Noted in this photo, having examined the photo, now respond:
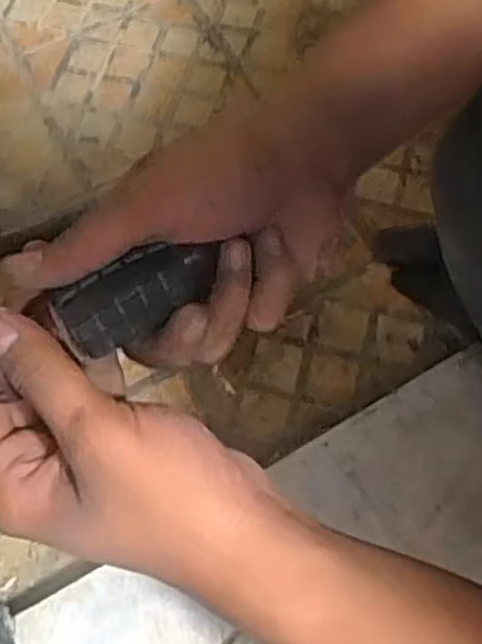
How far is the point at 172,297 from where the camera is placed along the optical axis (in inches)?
11.57

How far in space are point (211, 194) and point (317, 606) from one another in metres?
0.156

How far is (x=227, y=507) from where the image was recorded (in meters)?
0.275

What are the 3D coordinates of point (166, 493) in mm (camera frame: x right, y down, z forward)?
(-27, 60, 266)

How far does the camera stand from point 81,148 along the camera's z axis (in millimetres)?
684

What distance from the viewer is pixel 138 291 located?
0.948 feet

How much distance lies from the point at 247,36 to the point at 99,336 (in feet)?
1.778

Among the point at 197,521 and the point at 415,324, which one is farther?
the point at 415,324

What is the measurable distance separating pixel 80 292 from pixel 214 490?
92mm

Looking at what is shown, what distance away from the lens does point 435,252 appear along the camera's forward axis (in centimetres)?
46.9

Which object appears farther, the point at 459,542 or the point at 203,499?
the point at 459,542

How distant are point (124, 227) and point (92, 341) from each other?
47 millimetres

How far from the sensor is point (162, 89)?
70.7cm

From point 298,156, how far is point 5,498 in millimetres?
176

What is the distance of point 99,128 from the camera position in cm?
69.0

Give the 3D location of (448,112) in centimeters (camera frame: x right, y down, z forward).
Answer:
(10.2, -10.3, 34.7)

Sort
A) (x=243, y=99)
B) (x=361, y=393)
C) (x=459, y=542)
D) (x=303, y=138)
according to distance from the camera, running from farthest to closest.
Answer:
1. (x=243, y=99)
2. (x=361, y=393)
3. (x=459, y=542)
4. (x=303, y=138)

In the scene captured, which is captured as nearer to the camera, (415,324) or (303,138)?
(303,138)

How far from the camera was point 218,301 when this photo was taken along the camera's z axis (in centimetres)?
30.0

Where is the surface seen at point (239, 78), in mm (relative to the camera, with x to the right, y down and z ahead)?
(-2, -248, 706)

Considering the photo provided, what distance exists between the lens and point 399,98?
1.064 feet

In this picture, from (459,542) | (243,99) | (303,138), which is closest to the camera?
(303,138)

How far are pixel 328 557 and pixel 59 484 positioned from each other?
0.104m
